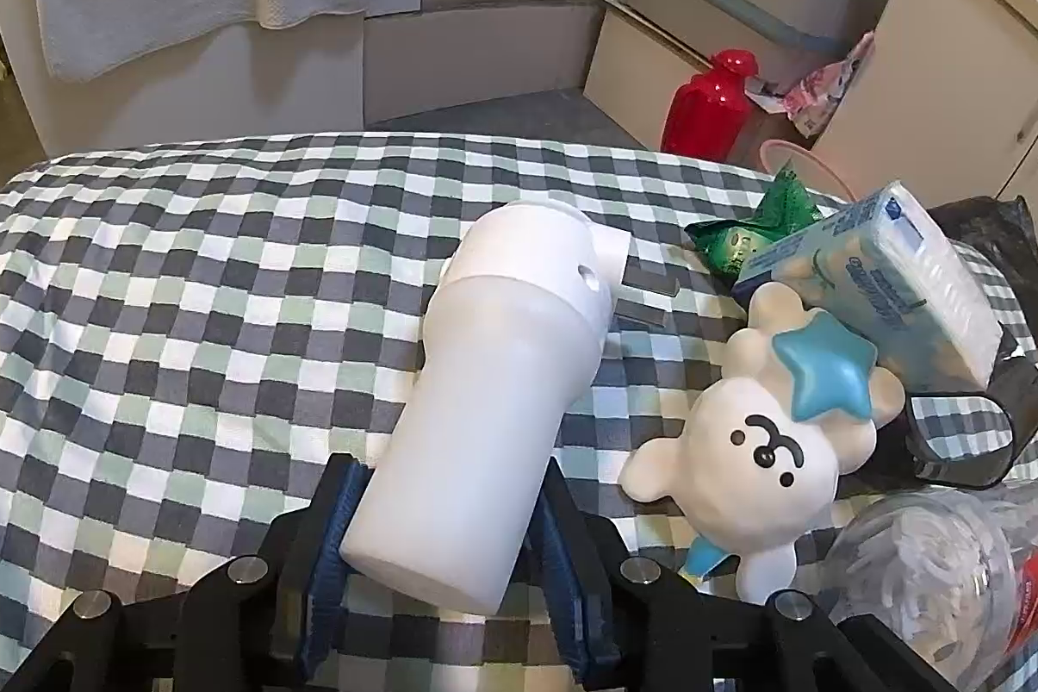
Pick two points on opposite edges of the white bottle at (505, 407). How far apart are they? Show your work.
True size ≈ 3.1 cm
Opposite edges: (419, 374), (559, 428)
Apparent size = sqrt((559 - 419)^2 + (428 - 374)^2) = 150 px
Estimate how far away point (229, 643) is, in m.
0.061
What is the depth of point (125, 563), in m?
0.101
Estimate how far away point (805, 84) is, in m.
0.753
